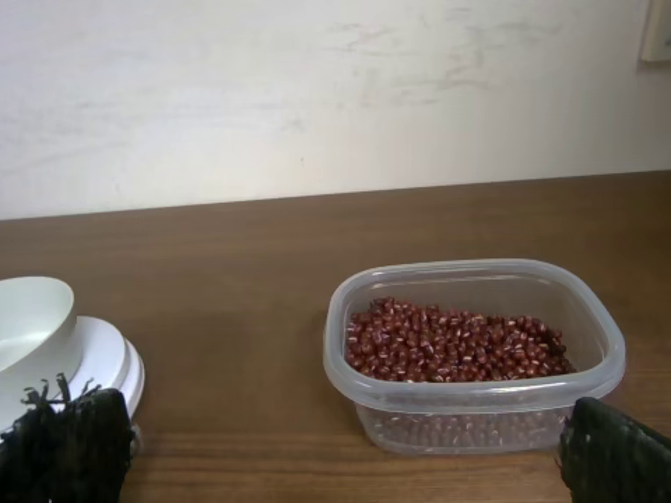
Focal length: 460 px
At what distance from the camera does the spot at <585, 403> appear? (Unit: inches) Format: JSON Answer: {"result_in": 3.4}
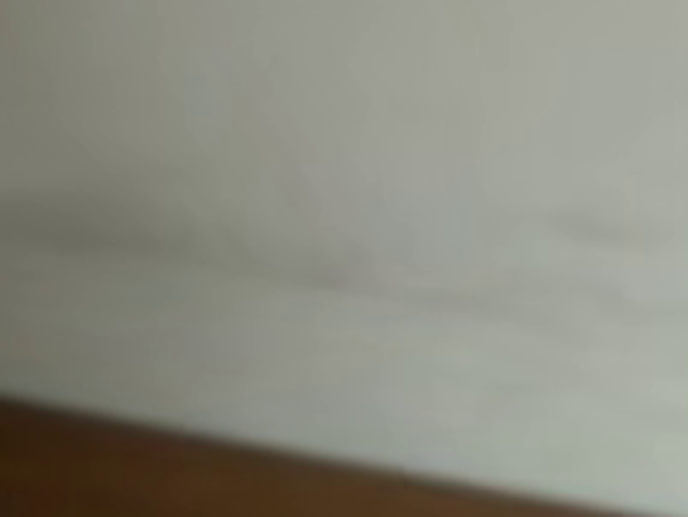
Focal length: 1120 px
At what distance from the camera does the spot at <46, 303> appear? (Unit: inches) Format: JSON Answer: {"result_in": 23.7}
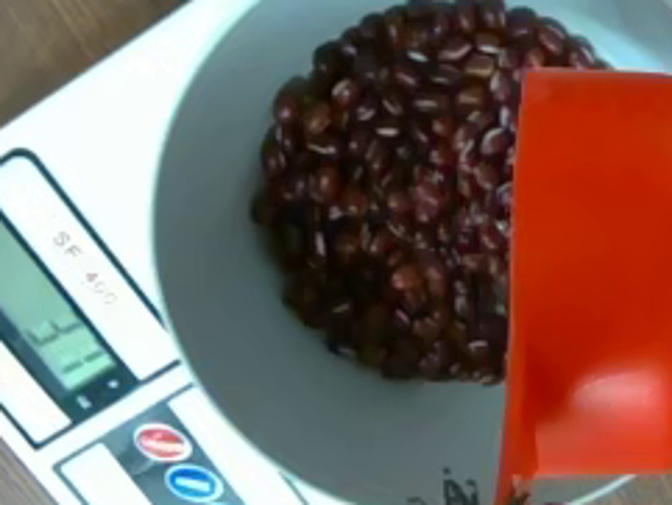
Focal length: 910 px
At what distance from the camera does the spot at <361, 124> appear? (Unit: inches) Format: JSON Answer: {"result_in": 8.1}
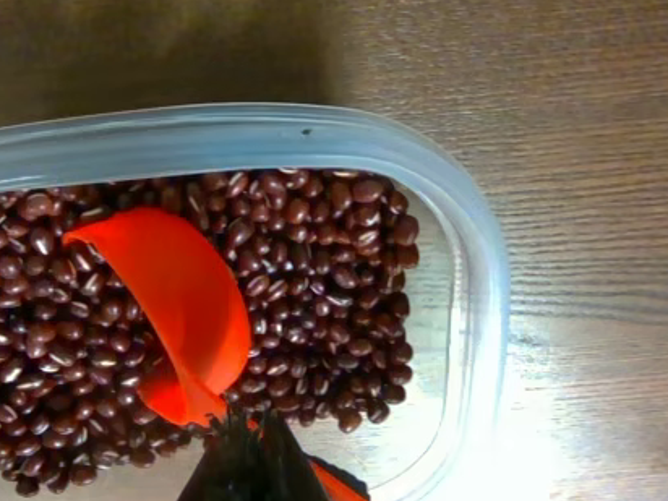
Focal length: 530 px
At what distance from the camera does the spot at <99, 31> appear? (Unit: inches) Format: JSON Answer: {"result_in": 5.9}
